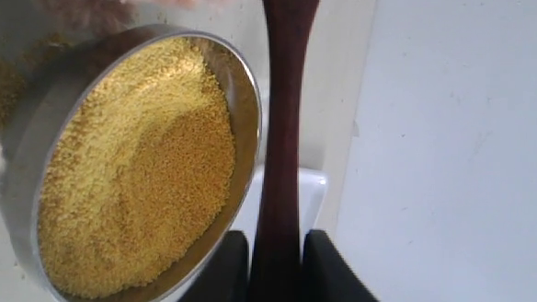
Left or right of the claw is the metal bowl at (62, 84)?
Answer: Hmm, left.
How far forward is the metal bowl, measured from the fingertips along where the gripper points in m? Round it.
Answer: Roughly 0.06 metres.
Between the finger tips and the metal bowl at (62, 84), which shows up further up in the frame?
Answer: In the frame, the metal bowl at (62, 84) appears further up.
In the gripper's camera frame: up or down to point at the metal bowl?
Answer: Should be up.
